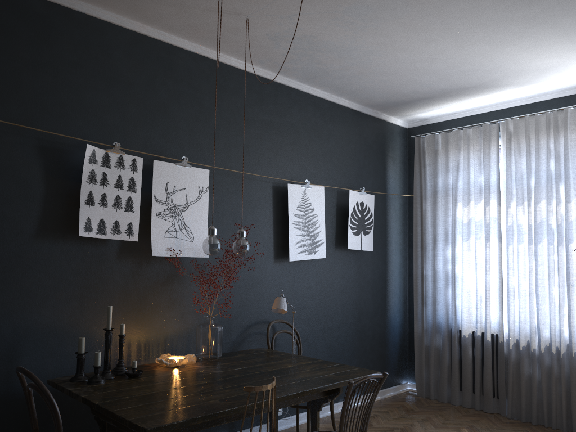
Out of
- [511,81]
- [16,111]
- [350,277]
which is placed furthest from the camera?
[350,277]

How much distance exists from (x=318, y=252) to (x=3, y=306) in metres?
2.51

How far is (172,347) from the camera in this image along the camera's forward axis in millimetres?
3502

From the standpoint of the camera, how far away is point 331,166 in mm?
4783

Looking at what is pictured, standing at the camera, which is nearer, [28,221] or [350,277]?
[28,221]

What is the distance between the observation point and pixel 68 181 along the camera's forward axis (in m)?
3.04

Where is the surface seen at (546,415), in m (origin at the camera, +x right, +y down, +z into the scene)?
(2.23, 1.65, 4.31)

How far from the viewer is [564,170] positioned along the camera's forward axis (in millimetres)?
4331

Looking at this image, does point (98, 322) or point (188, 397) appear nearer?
point (188, 397)

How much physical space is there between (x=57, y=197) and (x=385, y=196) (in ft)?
11.2

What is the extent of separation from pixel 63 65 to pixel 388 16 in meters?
2.07

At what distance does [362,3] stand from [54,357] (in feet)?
9.30

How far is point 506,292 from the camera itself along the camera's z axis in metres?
4.65

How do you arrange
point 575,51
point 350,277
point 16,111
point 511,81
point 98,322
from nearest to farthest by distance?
point 16,111
point 98,322
point 575,51
point 511,81
point 350,277

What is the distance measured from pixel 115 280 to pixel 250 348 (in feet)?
4.20

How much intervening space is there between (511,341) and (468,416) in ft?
2.62

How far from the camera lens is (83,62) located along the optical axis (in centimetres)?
314

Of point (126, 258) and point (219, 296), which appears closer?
point (126, 258)

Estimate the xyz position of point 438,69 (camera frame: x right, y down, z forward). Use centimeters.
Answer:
(124, -127, 412)

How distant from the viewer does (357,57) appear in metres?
3.89

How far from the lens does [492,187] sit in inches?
191

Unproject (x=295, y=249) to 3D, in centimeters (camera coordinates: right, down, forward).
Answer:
(6, 22, 426)

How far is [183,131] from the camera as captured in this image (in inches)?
143
